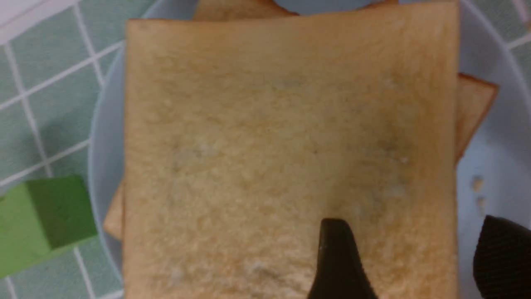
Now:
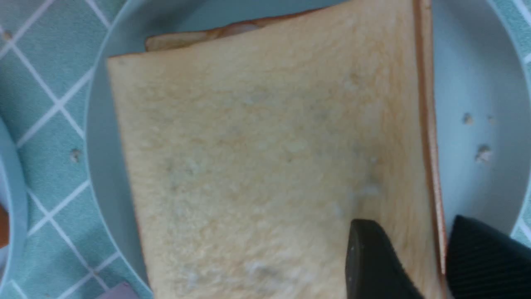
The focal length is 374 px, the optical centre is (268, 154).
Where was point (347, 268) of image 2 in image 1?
on the gripper
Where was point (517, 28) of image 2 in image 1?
out of view
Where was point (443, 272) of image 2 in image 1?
on the gripper
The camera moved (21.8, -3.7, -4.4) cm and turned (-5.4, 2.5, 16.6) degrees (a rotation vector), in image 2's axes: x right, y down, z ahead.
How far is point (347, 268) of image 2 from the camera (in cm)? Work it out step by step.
Match in image 1: it moves with the camera, so can't triangulate
Estimated depth ≈ 11.5 cm
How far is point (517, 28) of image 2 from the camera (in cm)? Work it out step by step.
Match in image 1: out of view, so can't triangulate
Estimated depth ≈ 16.3 cm
